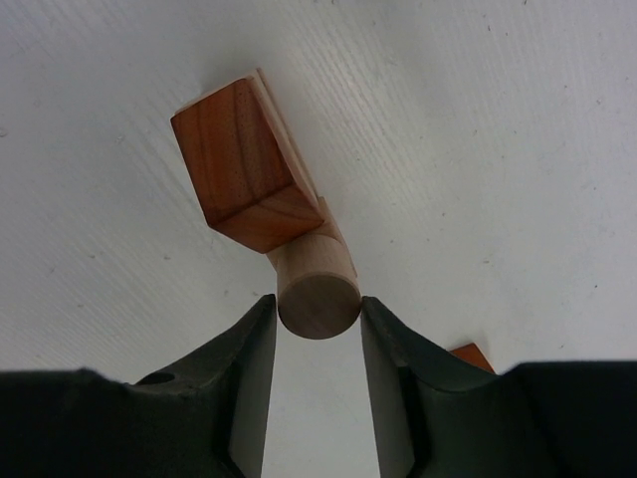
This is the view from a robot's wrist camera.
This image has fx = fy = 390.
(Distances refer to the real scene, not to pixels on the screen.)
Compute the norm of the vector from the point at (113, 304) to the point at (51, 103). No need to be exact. Approximately 10 cm.
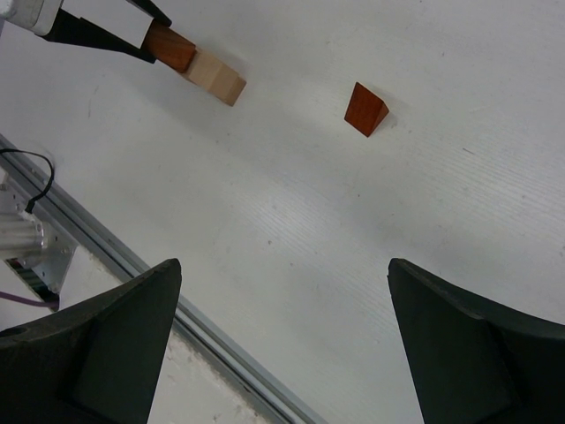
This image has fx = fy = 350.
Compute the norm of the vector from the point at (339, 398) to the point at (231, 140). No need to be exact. Approximately 27 cm.
